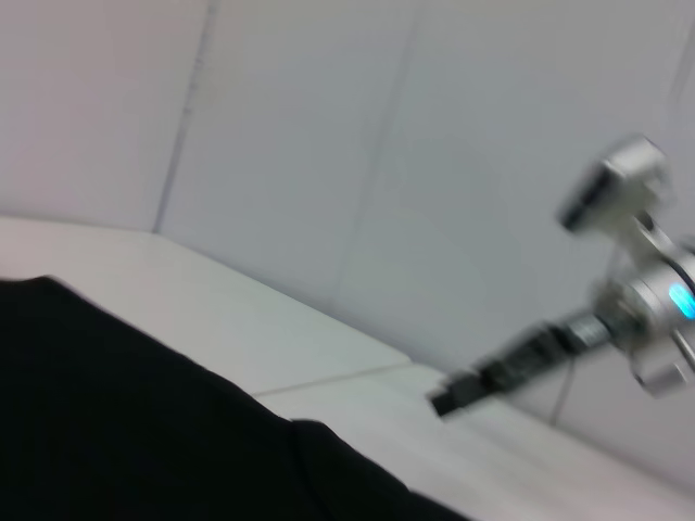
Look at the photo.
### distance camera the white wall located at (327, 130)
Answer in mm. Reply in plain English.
Looking through the camera, the white wall located at (327, 130) is about 991 mm away.

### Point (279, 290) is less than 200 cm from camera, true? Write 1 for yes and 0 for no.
1

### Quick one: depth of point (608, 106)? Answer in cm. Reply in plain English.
In this image, the depth of point (608, 106) is roughly 81.5 cm.

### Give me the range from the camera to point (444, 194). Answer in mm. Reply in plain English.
In this image, the depth of point (444, 194) is roughly 911 mm.

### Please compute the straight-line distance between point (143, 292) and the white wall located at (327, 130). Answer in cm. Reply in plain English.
The direct distance between point (143, 292) and the white wall located at (327, 130) works out to 37.0 cm.

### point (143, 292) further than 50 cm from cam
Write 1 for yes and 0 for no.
1

